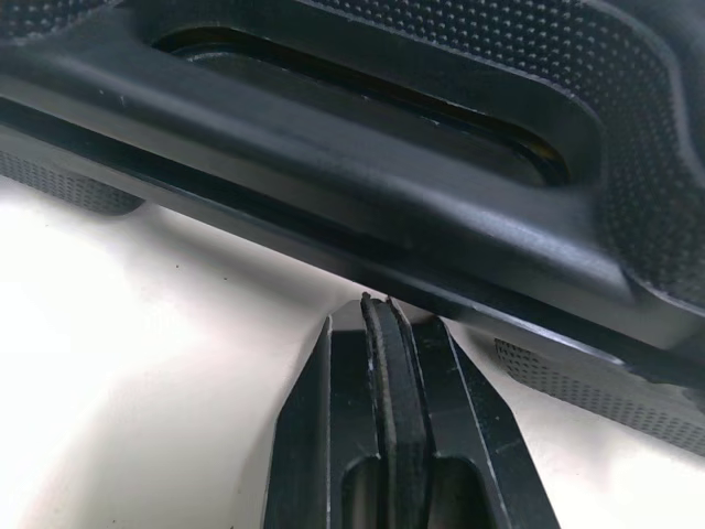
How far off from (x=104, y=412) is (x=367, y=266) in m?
0.061

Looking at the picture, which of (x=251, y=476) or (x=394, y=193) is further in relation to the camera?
(x=251, y=476)

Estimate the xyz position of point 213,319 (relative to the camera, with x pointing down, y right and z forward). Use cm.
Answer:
(1.2, -3.1, 9.7)

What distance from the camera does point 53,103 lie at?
6.5cm

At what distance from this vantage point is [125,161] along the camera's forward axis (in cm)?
7.2

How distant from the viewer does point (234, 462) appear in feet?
0.270

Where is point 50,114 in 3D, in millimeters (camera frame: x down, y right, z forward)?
(-24, -48, 69)

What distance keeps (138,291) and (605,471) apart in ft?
0.358

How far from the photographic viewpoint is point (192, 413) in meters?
0.086

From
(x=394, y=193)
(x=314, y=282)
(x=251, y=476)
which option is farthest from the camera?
(x=314, y=282)

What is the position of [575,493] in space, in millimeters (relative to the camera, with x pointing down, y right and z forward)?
(46, 46, 87)

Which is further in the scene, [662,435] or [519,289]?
[662,435]

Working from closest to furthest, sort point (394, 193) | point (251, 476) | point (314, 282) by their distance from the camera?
point (394, 193)
point (251, 476)
point (314, 282)

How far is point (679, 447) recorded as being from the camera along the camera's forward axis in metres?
0.092

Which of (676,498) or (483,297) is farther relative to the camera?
(676,498)

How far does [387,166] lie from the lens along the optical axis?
2.39 inches

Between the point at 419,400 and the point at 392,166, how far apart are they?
3.3 cm

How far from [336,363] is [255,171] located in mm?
31

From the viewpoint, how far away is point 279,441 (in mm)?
59

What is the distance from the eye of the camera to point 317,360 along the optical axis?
0.068 m

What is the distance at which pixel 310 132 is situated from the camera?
2.43 inches

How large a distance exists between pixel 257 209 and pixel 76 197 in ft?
0.194

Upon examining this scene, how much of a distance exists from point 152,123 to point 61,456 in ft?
0.210
